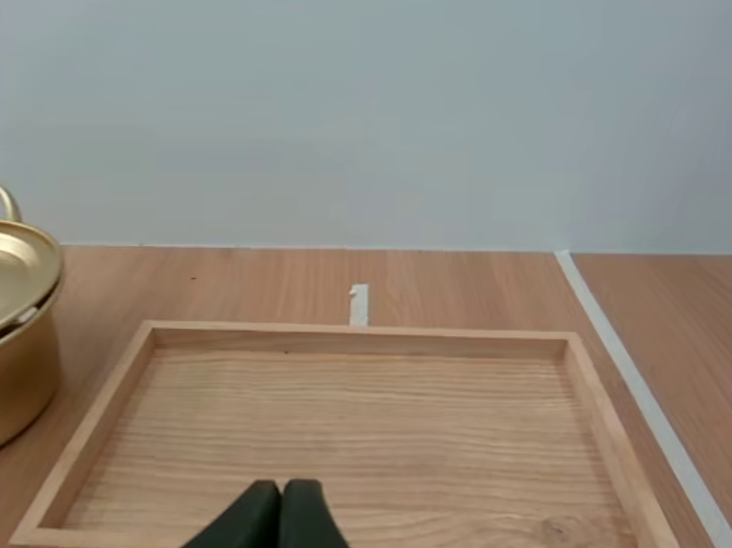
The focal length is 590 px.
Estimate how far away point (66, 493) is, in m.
0.255
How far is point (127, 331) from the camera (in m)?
0.391
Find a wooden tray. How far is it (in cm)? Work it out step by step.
Location: (469, 452)
Edges: (65, 451), (642, 472)
Span in the image = sqrt((642 - 65)**2 + (472 - 451)**2) = 577 px
Actual span ~ 26.1 cm
Depth = focal length * actual span / span in the image = 590 * 26.1 / 577 = 26.7 cm
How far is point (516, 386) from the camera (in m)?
0.328
